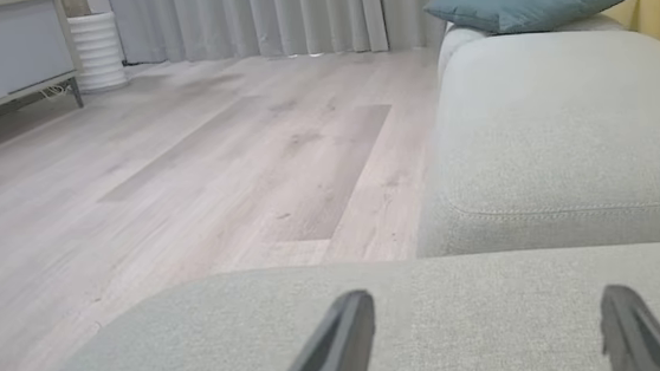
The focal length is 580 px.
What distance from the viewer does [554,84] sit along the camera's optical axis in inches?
36.45

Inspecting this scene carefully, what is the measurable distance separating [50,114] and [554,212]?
114.03 inches

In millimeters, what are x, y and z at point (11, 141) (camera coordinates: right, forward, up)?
(-1217, 2658, 159)

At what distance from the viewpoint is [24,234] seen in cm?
168.3

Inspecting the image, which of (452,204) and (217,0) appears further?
(217,0)

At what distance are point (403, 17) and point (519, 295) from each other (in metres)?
3.549

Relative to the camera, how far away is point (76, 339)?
3.765 feet

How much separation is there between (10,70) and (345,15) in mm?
1814

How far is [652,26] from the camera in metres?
1.524

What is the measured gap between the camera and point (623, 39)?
128.4 cm

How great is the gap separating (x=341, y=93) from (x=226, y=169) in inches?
37.99

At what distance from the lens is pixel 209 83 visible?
3.350 metres

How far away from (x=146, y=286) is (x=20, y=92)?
1.775 metres

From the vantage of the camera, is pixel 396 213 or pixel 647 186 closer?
pixel 647 186

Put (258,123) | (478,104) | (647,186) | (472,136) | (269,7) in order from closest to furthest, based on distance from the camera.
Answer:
(647,186), (472,136), (478,104), (258,123), (269,7)

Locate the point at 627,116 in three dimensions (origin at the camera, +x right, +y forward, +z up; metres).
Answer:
(0.386, 0.709, 0.097)

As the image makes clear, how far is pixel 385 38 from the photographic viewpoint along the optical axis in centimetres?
374.1

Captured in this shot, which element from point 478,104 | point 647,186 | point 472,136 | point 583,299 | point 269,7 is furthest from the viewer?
point 269,7

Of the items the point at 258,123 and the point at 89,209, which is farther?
the point at 258,123

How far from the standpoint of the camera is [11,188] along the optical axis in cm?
206.4

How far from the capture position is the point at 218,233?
149.5cm

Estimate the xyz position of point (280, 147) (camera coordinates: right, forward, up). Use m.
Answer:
(-0.153, 2.088, 0.125)

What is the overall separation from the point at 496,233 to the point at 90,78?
3.091 meters
